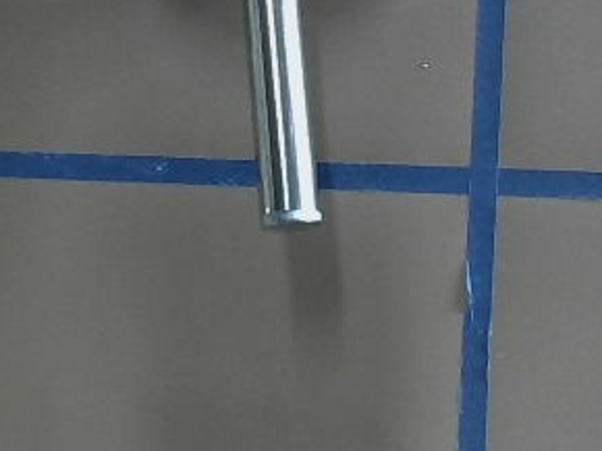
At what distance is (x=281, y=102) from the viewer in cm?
29.9

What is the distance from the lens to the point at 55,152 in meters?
0.369

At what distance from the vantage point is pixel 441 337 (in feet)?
1.120

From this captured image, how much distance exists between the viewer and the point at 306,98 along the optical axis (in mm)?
302

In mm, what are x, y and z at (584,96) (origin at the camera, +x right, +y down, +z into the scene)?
(100, -46, 331)

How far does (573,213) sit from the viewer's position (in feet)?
1.088

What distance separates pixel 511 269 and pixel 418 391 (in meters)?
0.055

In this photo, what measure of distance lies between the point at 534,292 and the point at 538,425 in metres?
0.047

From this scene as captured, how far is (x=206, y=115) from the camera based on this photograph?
0.358 metres

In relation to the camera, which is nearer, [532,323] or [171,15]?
[532,323]

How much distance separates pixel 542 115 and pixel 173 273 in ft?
0.479

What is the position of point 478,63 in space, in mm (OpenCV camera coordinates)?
(63, -58, 338)

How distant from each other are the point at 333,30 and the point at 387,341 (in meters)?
0.115

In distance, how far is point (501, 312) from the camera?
337mm

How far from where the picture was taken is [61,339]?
0.369 m

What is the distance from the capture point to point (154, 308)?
36.2 centimetres

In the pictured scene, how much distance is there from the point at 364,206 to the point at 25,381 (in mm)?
141

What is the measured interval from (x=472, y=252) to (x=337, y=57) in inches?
3.39

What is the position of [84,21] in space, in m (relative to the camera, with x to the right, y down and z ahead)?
(-0.079, -0.075, 0.367)
